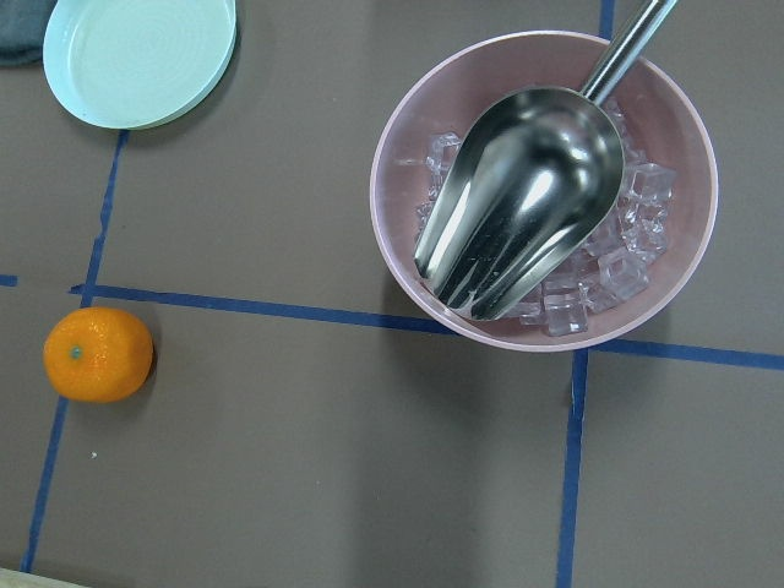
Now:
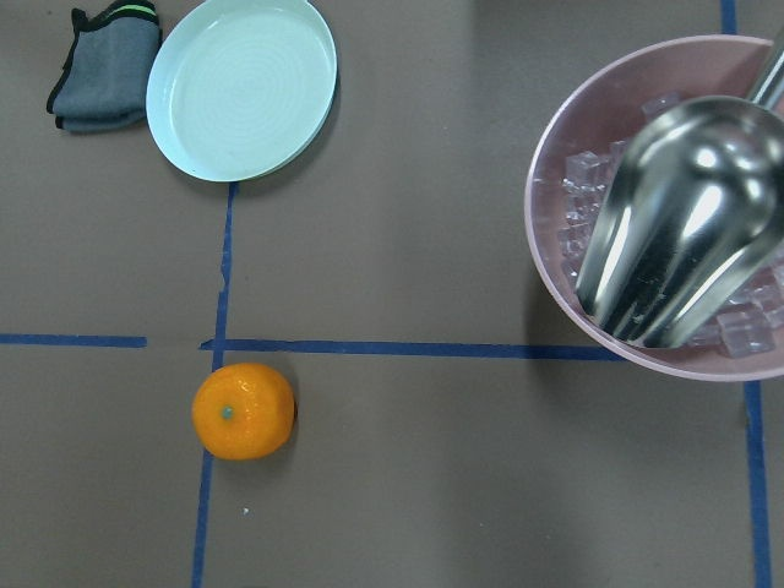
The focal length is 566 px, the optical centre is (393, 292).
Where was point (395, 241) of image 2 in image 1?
[272, 204]
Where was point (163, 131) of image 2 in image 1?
[58, 73]
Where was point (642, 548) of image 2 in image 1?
[464, 513]
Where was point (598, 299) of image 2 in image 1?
[431, 268]
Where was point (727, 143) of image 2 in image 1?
[562, 133]
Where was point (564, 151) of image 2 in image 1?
[427, 129]
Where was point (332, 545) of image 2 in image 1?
[174, 494]
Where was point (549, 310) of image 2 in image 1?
hidden
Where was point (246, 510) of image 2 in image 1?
[94, 454]
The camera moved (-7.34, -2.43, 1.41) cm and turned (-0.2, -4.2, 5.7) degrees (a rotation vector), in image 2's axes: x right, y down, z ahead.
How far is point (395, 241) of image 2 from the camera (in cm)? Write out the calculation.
Match in image 1: (272, 204)
Lens distortion: small
With the camera's turn undone = (272, 204) rotated by (0.2, 4.2, -5.7) degrees = (307, 213)
Shift in x = 307 - 395 = -88 px
Pixels from centre = 307 - 393 = -86 px
Depth = (focal length · move right - pixels from centre · move ahead) / shift = (566 · (-7.34) - (-86) · 1.41) / (-88) = (-4154.44 - (-121.26)) / (-88) = -4033.18 / (-88) = 45.8 cm
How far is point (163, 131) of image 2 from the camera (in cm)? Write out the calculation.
Match in image 1: (58, 73)
Lens distortion: small
With the camera's turn undone = (58, 73) rotated by (0.2, 4.2, -5.7) degrees = (92, 111)
Shift in x = 92 - 163 = -71 px
Pixels from centre = 92 - 393 = -301 px
Depth = (focal length · move right - pixels from centre · move ahead) / shift = (566 · (-7.34) - (-301) · 1.41) / (-71) = (-4154.44 - (-424.41)) / (-71) = -3730.03 / (-71) = 52.5 cm
